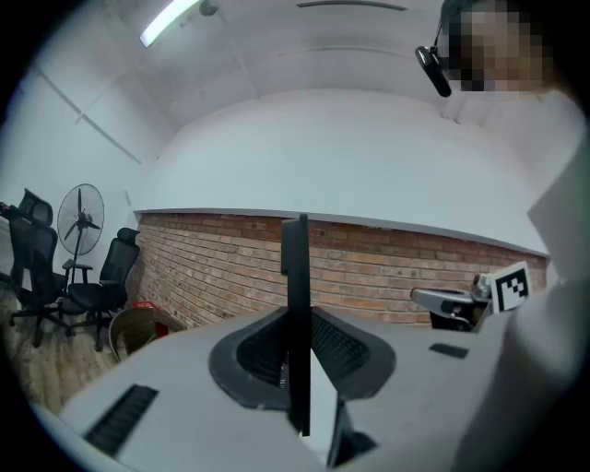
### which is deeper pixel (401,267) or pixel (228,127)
pixel (228,127)

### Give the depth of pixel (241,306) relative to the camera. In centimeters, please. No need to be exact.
74 cm

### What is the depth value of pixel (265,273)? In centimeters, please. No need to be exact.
77 cm

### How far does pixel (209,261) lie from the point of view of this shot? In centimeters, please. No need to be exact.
88 cm

